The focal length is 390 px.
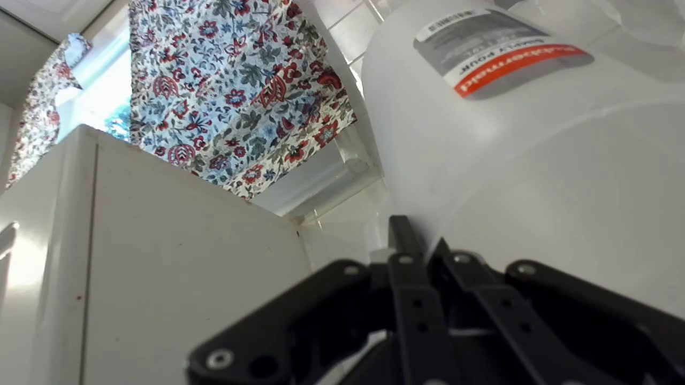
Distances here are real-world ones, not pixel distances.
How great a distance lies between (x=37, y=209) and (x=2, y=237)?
47 mm

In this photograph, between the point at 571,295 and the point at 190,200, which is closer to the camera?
the point at 571,295

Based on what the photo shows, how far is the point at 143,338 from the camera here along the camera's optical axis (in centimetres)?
27.5

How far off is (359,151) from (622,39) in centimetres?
32.4

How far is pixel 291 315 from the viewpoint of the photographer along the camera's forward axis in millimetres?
98

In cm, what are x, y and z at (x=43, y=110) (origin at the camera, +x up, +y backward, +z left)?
(25.8, -122.7, 93.9)

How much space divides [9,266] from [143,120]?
26.08 inches

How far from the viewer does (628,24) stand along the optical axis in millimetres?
421

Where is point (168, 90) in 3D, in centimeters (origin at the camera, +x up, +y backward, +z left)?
(22.3, -85.6, 38.4)

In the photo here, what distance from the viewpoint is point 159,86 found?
86.2cm

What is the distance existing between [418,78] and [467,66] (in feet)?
0.082

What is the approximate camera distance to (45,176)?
0.320 meters

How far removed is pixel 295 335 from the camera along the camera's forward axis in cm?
9.5

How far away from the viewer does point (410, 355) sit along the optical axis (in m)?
0.077

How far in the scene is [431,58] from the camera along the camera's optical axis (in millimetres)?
179

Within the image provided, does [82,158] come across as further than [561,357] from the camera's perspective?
Yes

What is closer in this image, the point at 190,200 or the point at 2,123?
the point at 190,200
